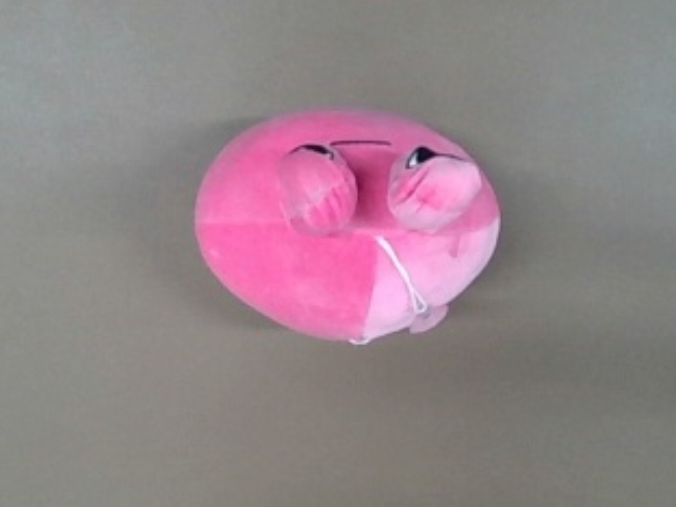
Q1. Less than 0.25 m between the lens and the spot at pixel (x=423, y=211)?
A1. No

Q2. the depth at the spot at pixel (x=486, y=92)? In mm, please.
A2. 604 mm

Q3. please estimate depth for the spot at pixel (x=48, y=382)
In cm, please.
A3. 60.4 cm

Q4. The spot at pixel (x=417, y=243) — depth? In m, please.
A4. 0.470 m

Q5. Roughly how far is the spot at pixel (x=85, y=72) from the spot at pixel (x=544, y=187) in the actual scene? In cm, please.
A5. 33.7 cm

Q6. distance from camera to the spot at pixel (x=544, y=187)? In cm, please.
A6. 61.7 cm

